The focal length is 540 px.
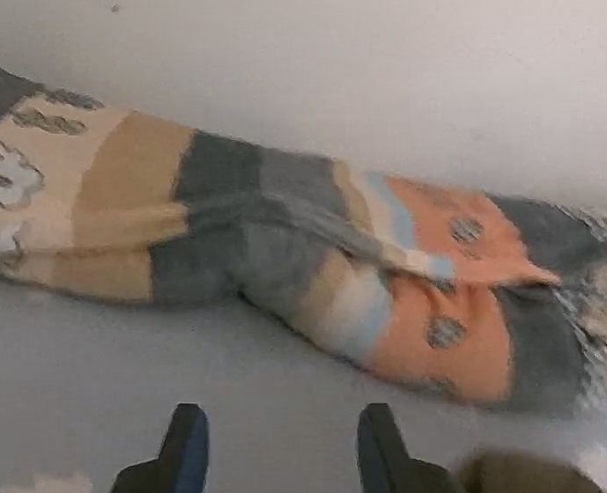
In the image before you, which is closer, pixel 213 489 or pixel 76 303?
pixel 213 489

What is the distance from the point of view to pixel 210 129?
3.311 feet

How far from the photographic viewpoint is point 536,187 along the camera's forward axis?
104.8 centimetres

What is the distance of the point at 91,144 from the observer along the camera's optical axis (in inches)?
27.12

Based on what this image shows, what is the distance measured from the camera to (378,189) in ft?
2.611

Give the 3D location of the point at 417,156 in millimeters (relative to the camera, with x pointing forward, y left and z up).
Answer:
(1030, -220, 176)

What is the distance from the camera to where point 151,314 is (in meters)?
0.612

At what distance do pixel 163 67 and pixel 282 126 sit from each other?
25.2 centimetres

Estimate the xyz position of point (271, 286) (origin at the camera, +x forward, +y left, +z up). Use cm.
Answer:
(60.8, 3.5, -4.5)

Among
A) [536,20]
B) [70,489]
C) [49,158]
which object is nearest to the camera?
[70,489]

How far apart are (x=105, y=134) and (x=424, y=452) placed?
588 millimetres

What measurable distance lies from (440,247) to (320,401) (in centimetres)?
25.9

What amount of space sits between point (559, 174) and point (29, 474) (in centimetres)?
105.7

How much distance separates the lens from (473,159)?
3.375ft

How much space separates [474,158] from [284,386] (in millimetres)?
668

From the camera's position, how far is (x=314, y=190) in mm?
713

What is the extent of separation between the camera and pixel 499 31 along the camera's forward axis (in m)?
0.911

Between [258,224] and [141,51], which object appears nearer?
[258,224]

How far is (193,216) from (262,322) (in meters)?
0.159

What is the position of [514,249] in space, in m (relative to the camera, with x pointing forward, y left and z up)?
(0.724, -0.297, -0.002)

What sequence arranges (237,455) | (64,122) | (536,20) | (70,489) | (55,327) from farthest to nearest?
(536,20)
(64,122)
(55,327)
(237,455)
(70,489)

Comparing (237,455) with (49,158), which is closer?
(237,455)

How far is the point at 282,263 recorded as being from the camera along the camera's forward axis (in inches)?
23.56
